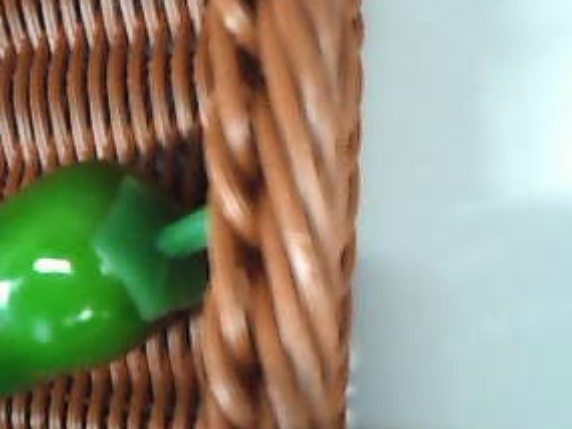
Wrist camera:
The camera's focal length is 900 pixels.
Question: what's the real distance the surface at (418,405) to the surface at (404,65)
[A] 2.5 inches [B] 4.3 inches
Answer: A

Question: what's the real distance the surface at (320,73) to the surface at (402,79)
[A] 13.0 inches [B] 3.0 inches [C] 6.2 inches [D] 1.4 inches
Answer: B

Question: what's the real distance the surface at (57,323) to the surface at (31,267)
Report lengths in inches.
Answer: 0.4 inches

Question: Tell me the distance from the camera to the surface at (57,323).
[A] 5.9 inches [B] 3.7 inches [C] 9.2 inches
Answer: A

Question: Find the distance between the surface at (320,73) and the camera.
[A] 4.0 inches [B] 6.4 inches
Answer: A

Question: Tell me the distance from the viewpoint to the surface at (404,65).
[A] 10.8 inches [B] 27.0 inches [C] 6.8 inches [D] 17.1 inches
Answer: C

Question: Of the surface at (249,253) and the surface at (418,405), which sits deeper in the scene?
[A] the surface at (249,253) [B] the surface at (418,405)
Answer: B

